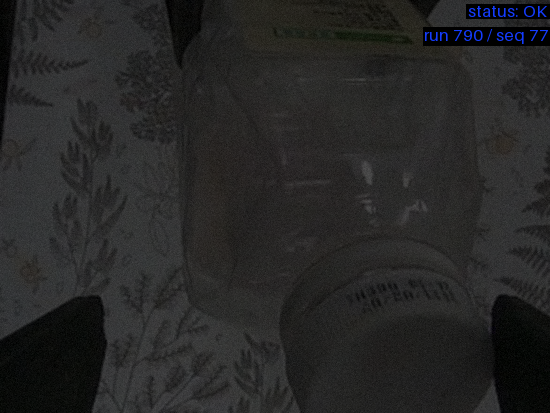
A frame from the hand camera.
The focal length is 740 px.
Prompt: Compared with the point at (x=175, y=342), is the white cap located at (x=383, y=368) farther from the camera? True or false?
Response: false

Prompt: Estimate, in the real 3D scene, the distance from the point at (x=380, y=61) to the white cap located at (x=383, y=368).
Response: 0.076 m

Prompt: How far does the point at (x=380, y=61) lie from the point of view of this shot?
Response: 0.177 m

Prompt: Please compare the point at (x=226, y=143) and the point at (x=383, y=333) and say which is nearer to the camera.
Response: the point at (x=383, y=333)

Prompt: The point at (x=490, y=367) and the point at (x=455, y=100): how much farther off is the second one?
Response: 0.036 m

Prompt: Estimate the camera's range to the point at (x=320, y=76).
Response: 0.173 m

